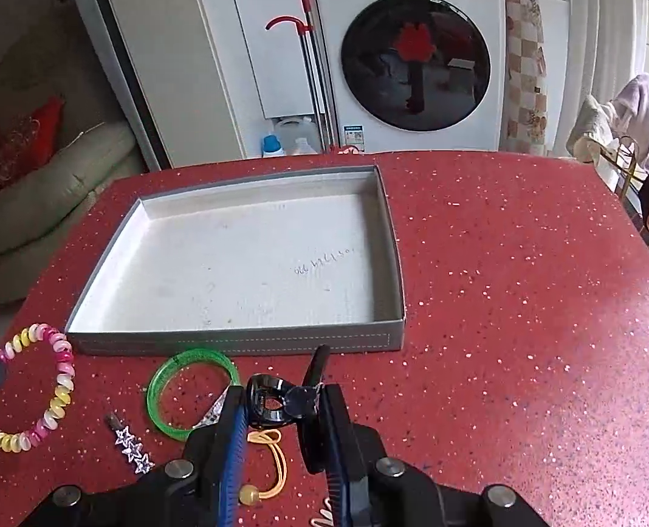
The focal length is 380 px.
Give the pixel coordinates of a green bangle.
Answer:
[194,393]

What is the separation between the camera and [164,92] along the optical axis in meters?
0.953

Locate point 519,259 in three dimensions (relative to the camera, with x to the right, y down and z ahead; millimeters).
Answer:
(187, -8, 325)

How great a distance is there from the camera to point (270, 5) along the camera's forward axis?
39.93 inches

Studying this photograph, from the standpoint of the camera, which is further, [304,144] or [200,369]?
[304,144]

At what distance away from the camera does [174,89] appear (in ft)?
3.110

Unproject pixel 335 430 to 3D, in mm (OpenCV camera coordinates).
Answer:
(3, 41, 86)

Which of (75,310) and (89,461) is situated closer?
(89,461)

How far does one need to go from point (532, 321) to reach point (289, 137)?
1200mm

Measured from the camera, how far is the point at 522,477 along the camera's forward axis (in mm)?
188

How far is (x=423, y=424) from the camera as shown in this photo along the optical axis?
0.745 feet

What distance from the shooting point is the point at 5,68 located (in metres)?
1.098

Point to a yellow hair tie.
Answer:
[283,472]

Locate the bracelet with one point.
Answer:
(47, 382)

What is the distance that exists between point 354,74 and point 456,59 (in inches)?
13.68

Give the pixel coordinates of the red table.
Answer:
[534, 345]

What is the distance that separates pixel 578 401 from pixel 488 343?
0.292 feet

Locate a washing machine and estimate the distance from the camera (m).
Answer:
(412, 65), 1.094 m

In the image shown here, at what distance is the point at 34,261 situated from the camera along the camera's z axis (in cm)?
94.4

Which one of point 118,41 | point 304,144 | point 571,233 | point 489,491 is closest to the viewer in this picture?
point 489,491

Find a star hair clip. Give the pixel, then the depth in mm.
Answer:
(133, 447), 220 mm

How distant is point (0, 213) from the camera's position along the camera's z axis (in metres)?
0.859

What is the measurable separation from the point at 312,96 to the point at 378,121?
301 mm
